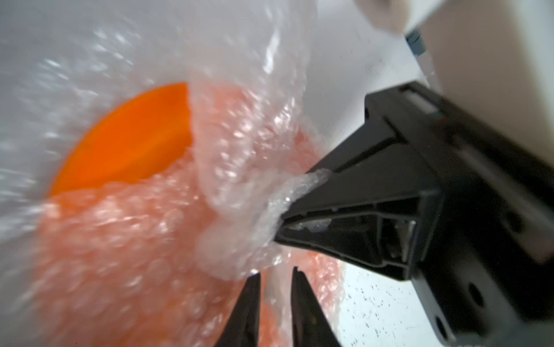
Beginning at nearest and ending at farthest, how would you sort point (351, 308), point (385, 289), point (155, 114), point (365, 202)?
point (365, 202) < point (155, 114) < point (351, 308) < point (385, 289)

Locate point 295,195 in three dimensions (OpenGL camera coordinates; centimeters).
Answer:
(0.9, -1.1, -8.8)

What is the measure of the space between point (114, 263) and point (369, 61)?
37.6 centimetres

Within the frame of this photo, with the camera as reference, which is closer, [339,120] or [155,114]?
[155,114]

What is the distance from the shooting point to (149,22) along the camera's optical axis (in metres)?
0.127

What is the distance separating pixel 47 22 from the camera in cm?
9.8

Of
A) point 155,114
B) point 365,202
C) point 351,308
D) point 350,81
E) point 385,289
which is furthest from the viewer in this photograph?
point 350,81

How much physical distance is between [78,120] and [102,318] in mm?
85

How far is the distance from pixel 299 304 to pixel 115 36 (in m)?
0.164

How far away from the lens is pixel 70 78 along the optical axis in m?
0.097

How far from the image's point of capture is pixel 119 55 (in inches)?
4.39

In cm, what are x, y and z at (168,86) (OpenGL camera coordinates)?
(-6.8, 5.0, -12.2)

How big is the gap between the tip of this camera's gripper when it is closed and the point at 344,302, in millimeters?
100

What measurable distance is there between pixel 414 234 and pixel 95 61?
174mm

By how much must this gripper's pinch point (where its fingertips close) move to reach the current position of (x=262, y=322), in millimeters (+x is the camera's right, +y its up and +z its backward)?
(-8, -35, -21)

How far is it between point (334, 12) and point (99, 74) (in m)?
0.309

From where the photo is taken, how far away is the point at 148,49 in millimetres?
122

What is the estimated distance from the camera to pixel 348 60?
10.69 inches

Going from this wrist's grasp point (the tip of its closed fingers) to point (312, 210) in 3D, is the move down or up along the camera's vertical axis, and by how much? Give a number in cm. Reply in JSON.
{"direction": "up", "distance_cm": 3.4}

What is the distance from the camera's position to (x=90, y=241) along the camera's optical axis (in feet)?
0.263

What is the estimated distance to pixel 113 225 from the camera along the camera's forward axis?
85 mm

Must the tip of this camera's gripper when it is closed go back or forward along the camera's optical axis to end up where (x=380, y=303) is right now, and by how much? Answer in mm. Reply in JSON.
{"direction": "forward", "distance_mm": 87}

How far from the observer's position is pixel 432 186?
0.214ft

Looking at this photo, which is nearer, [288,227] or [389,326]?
[288,227]

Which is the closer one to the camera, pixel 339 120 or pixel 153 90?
pixel 153 90

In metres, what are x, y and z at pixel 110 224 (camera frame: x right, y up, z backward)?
(-0.072, -0.022, -0.085)

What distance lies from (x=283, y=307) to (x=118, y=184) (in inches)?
4.49
